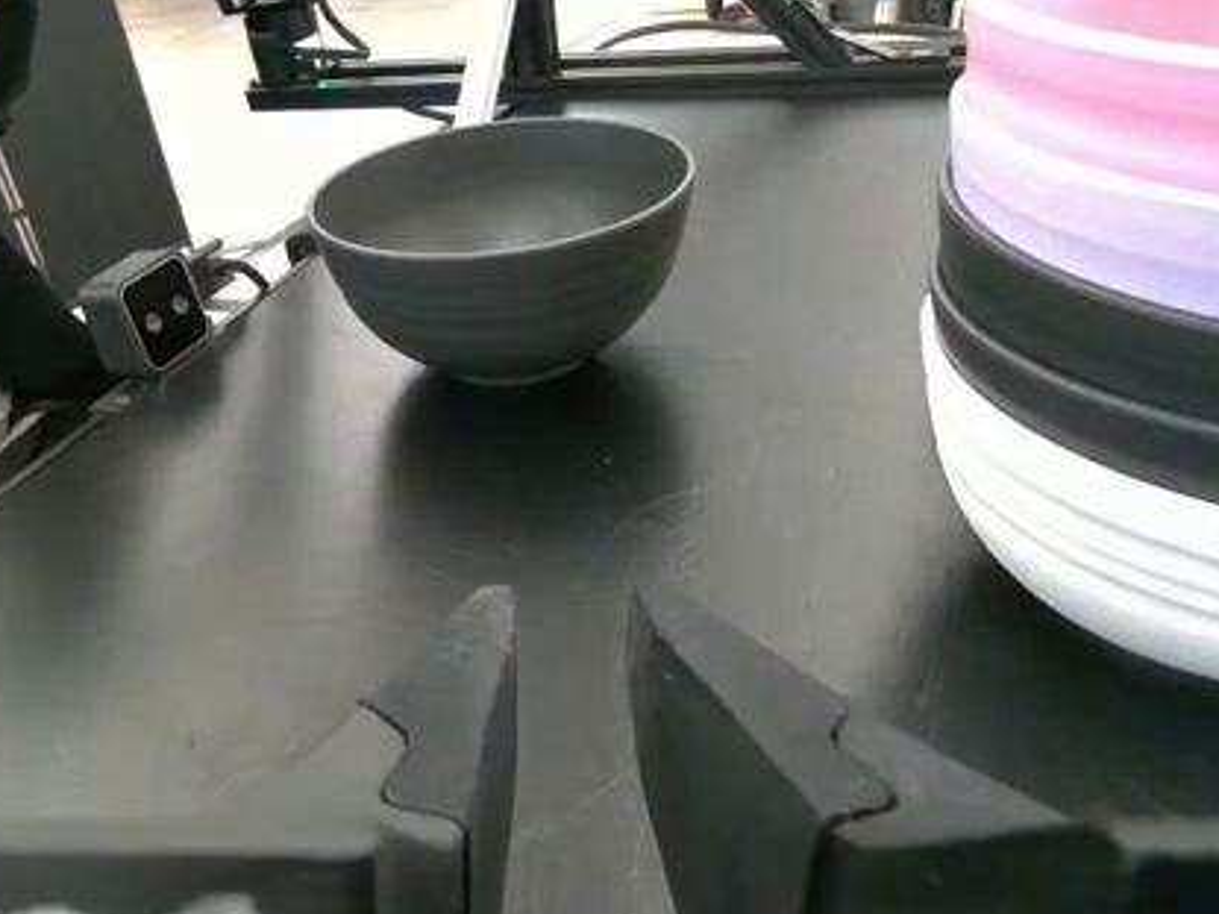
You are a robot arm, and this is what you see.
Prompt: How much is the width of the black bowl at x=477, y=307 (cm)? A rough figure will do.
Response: 12 centimetres

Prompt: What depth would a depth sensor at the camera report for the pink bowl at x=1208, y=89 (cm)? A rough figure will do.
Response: Looks like 15 centimetres.

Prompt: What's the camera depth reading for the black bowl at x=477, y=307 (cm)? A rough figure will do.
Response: The black bowl at x=477, y=307 sits about 32 centimetres away.

